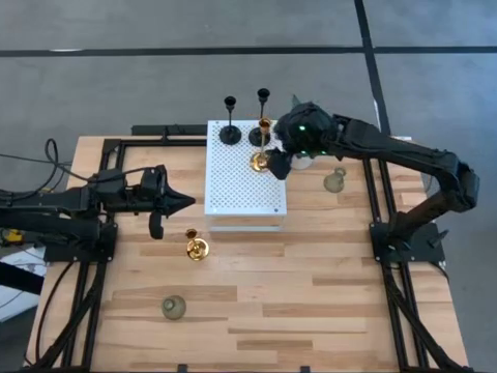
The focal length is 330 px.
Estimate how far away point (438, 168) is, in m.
0.638
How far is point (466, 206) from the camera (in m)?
0.667
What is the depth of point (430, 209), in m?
0.764
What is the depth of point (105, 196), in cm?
69.8
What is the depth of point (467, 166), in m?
0.680
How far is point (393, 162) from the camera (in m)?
0.675
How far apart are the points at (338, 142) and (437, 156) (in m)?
0.191
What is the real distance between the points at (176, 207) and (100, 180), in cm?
17.8
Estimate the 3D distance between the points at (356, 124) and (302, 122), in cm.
11.1
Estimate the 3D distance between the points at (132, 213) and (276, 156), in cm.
36.8
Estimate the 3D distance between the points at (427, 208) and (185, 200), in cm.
56.4
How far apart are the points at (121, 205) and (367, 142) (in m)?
0.549
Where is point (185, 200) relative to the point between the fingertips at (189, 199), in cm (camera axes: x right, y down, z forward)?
-0.8, 0.2, -0.9
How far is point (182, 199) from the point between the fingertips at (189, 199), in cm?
1.8
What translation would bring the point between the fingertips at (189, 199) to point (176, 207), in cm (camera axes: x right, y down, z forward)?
-3.2, 2.0, 0.2
